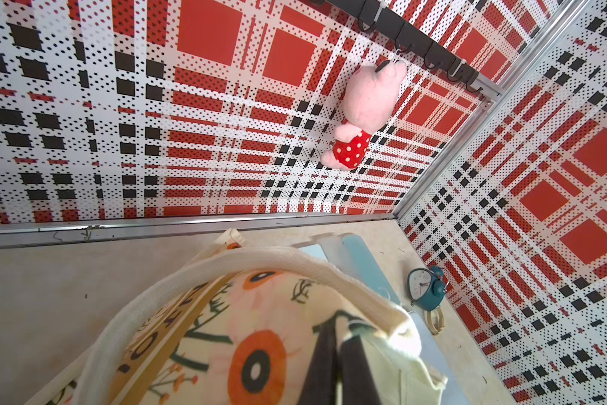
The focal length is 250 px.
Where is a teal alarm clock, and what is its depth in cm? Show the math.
Pixel: (425, 282)
Edges: (409, 292), (446, 285)
Size in the image = √((446 - 409)² + (292 - 285)²) = 38 px
True size ≈ 9.5 cm
Distance = focal length × true size / size in the image = 250 × 9.5 / 38 = 62.5 cm
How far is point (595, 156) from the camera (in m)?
0.542
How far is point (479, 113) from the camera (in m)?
0.707
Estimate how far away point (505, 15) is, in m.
0.507
